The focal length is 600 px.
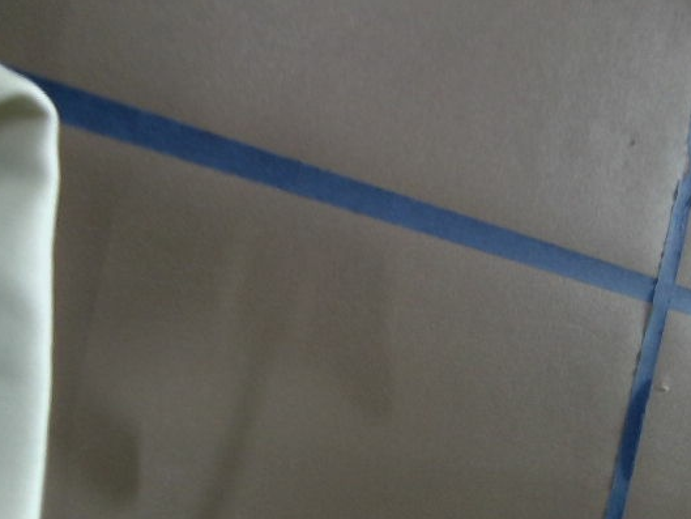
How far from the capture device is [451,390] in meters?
0.211

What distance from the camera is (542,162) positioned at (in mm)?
223

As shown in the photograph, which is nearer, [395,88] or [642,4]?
[395,88]

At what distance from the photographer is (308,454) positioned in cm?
19.0

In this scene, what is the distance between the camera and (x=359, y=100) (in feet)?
0.626

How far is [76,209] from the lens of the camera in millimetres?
158

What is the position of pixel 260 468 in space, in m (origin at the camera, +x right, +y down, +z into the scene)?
(-0.026, 0.064, 0.184)

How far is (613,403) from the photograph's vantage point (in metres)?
0.244

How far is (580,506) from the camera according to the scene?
0.240m

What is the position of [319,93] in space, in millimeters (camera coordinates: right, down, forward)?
(-8, -51, 185)

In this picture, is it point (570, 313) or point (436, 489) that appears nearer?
point (436, 489)

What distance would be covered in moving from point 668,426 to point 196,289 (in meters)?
0.206

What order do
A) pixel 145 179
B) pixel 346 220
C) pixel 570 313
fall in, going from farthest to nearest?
pixel 570 313 → pixel 346 220 → pixel 145 179

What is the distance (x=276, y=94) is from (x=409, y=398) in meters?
0.108

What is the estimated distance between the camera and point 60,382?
158 mm

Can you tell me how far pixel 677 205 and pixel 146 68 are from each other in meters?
0.212

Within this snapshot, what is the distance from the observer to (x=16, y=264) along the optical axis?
5.54 inches

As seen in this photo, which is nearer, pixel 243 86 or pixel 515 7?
pixel 243 86

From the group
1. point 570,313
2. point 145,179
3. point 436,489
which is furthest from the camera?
point 570,313

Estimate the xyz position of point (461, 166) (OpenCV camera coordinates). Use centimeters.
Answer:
(4.0, -3.2, 20.8)

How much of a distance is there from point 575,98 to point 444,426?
0.129 m

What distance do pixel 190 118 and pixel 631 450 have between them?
214mm

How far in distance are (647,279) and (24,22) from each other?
23.5cm
